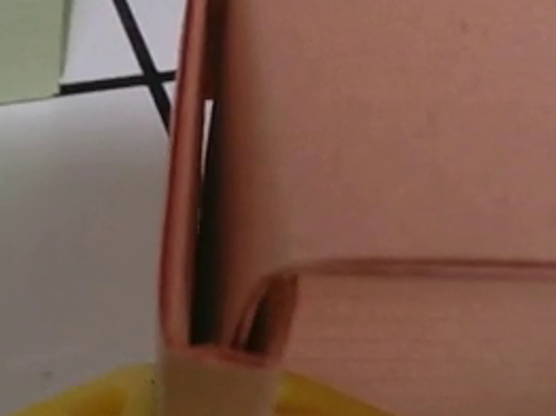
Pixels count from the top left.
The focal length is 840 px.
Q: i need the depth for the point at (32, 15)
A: 167 mm, roughly.
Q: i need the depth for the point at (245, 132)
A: 55 mm, roughly.
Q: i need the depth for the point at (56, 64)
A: 181 mm, roughly.
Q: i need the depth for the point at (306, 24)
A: 61 mm, roughly.
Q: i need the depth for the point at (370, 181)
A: 51 mm, roughly.
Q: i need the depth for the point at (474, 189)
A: 52 mm, roughly.
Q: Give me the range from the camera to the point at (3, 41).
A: The depth is 169 mm.
